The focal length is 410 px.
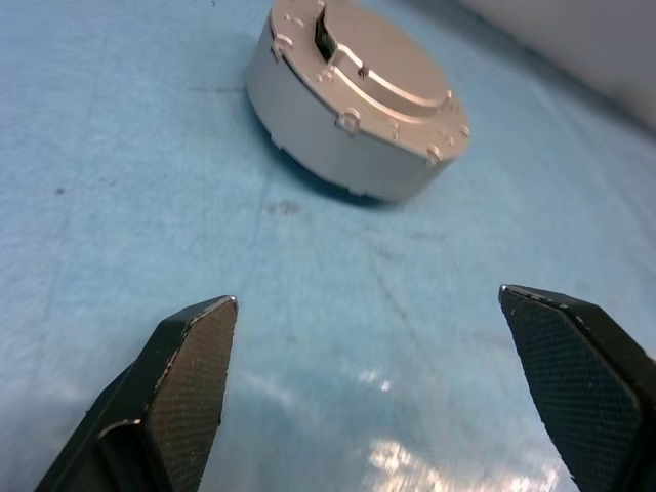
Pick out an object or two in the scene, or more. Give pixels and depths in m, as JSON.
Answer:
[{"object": "lid", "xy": [381, 64], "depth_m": 0.160}]

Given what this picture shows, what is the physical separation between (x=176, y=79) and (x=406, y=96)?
9.4cm

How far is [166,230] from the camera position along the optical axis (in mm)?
129

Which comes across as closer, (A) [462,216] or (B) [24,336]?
(B) [24,336]

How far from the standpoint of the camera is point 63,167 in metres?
0.12

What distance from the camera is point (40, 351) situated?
0.10m

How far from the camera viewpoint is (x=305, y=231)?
0.501ft

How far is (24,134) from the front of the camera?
0.12 metres

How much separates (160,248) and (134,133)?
0.05 m

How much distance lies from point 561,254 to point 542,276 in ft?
0.14

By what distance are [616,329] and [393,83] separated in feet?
0.39

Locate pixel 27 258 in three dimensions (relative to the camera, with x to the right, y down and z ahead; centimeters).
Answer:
(-8.0, 0.3, 10.6)

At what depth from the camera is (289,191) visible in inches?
6.41

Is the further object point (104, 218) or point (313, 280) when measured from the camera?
point (313, 280)

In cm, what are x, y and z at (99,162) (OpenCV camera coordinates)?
(-7.4, -2.8, 13.0)

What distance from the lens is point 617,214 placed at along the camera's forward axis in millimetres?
363

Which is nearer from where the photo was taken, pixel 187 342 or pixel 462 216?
pixel 187 342

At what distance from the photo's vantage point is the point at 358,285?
0.493 feet
